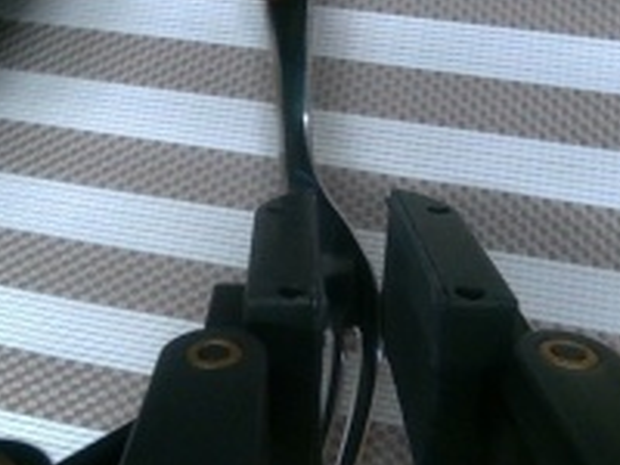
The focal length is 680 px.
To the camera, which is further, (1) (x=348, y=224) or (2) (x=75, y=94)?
(2) (x=75, y=94)

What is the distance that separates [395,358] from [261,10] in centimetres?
8.1

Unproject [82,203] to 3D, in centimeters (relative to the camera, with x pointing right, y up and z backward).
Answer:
(-4.6, 0.6, -13.4)

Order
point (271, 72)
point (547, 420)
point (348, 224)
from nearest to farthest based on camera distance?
point (547, 420) < point (348, 224) < point (271, 72)

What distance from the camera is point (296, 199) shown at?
0.10 m

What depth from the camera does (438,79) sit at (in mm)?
133

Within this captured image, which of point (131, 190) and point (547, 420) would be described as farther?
point (131, 190)

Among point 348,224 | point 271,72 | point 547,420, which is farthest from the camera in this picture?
point 271,72

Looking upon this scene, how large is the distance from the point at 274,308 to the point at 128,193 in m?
0.07

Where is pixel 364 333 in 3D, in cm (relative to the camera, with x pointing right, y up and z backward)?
(0.8, -1.5, -10.5)

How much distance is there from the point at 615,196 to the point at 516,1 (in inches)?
1.71

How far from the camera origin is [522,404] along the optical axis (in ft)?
0.23

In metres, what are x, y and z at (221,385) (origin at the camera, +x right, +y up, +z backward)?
(-0.009, -0.015, -0.065)

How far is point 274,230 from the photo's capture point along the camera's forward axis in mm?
89

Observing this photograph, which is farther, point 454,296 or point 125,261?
point 125,261

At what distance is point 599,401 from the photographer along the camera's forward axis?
2.53 inches

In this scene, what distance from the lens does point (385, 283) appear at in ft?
0.32

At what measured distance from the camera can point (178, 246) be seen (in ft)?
0.43

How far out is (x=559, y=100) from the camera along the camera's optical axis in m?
0.13

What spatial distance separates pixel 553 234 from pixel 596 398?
6.5cm

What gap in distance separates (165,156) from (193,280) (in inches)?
1.02

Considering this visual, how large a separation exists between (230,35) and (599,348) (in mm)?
97

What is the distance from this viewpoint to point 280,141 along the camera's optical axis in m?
0.13
